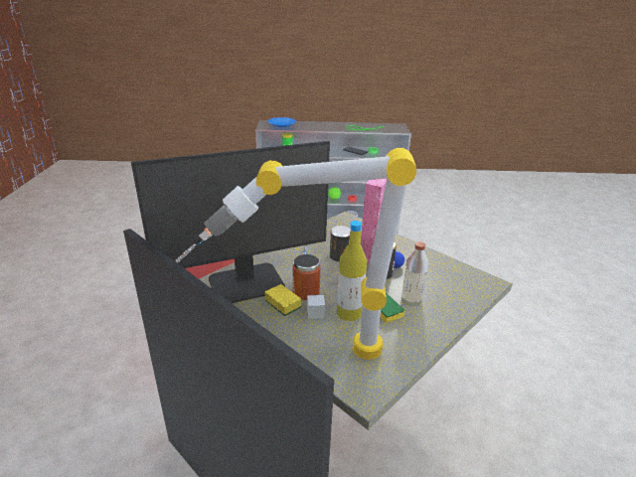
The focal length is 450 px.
The block at 316,306 — depth? Answer in a sentence.
The range from the camera to the block at 316,306 is 129 centimetres.

Tell me the distance from the viewpoint to point 313,161. Answer in a sentence.
The distance between the lens and point 313,161 is 133 centimetres.

I want to know how far the can at 338,241 is from the camera. Answer in a sentence.
The distance from the camera to the can at 338,241 is 153 centimetres.

If I drew a straight line from the bottle at 351,276 to the can at 338,241, how long would it be? Answer in a sentence.
The Euclidean distance from the bottle at 351,276 to the can at 338,241 measures 32 centimetres.

Tell me if the monitor at 200,194 is beyond 80 centimetres from the camera. (yes/no)
Yes.

